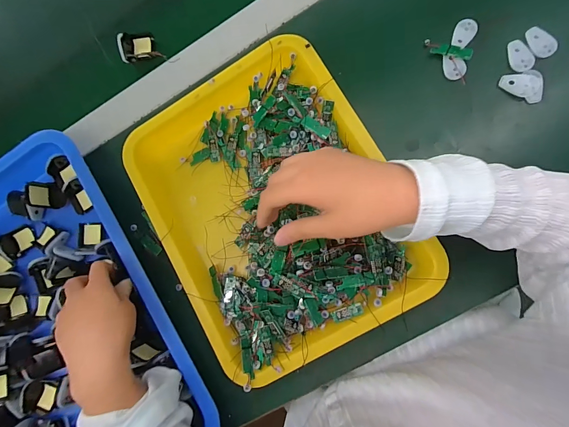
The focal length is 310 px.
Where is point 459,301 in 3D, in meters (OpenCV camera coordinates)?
(0.184, 0.092, 0.326)

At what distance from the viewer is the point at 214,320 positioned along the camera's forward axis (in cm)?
35.2

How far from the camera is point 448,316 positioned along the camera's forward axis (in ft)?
1.08

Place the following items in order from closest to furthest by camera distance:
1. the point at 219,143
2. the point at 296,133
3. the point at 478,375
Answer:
the point at 478,375 → the point at 296,133 → the point at 219,143

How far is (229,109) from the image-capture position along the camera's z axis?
0.39m

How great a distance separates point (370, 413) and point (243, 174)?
284 mm

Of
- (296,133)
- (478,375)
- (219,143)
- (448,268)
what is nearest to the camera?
(478,375)

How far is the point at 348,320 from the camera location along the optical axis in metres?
0.33

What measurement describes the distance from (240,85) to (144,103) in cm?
13.6

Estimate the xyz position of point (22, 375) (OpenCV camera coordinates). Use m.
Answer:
(-0.329, 0.204, 0.390)

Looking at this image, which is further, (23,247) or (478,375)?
(23,247)

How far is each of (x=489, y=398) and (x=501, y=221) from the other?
124mm

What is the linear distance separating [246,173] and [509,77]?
0.31m

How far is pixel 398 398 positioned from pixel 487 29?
0.40 m

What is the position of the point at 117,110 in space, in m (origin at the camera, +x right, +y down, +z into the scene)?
(-0.226, -0.139, 0.420)

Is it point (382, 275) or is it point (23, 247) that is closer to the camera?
point (382, 275)

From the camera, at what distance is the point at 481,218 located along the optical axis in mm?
209

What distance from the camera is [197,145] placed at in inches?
15.54

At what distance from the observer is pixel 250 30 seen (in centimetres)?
39.5

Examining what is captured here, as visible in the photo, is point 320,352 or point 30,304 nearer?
point 320,352

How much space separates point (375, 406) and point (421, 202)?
0.693ft

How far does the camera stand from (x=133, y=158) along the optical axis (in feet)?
1.25

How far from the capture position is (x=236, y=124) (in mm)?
386
